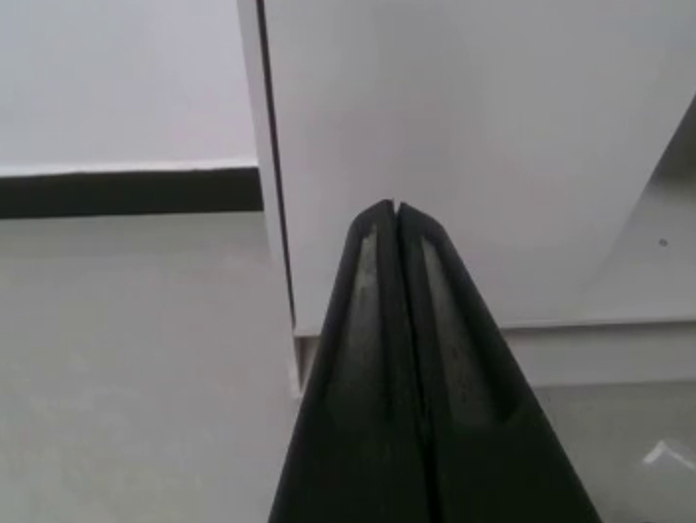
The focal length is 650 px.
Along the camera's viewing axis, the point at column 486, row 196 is 0.40m out.
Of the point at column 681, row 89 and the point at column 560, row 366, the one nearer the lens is the point at column 681, row 89.
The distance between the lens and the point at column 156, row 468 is 0.59m.
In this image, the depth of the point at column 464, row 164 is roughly 0.38m.
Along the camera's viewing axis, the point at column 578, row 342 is 0.65m out.
